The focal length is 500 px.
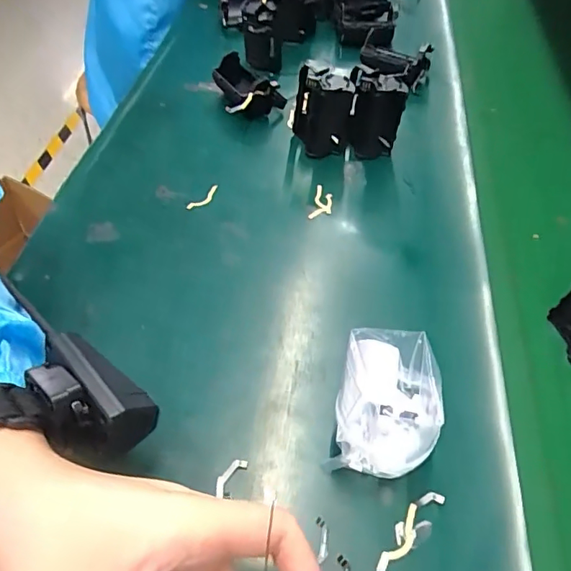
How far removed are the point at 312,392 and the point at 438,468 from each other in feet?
0.28

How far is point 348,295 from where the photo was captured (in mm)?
377

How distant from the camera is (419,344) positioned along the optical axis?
283mm

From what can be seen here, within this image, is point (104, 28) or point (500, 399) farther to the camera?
point (104, 28)

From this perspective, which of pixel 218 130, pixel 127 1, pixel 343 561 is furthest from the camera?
pixel 127 1

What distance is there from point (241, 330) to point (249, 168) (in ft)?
0.60

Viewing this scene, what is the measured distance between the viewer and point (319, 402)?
0.31 meters

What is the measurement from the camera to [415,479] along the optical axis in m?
0.28

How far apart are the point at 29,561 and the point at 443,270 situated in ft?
1.03

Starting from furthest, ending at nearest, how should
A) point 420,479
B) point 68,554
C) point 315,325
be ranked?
1. point 315,325
2. point 420,479
3. point 68,554

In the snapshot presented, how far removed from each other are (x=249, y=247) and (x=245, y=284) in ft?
0.12

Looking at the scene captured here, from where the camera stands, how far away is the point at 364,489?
281 millimetres

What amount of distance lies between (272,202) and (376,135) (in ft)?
0.45

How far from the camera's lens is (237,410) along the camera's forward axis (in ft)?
0.98

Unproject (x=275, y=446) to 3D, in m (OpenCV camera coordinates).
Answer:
(-0.006, 0.094, 0.291)

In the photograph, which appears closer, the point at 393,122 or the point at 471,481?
the point at 471,481

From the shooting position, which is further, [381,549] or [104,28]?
[104,28]

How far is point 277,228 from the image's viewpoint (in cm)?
41.2

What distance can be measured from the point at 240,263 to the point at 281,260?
0.03 m

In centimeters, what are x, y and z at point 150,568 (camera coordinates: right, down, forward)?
(-4.8, 10.1, 17.7)

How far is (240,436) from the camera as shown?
0.29 m

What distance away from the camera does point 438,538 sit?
26.6 cm

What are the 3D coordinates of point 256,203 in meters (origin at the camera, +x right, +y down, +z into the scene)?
(-0.025, -0.071, 0.428)
